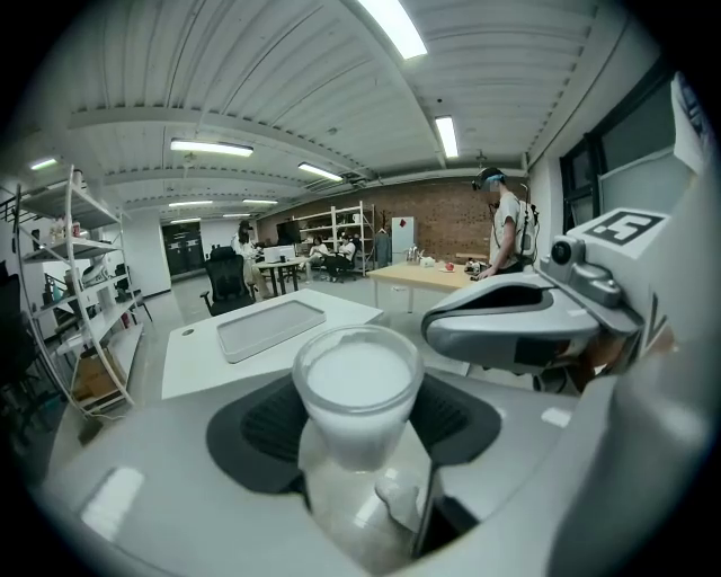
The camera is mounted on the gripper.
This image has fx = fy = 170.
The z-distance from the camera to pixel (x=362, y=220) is 305 cm.
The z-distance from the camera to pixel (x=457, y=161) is 221 cm.
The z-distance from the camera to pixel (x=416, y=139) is 173 cm.
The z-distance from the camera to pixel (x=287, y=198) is 419 cm.
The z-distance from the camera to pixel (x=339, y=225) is 338 cm.
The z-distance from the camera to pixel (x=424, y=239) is 295 cm.
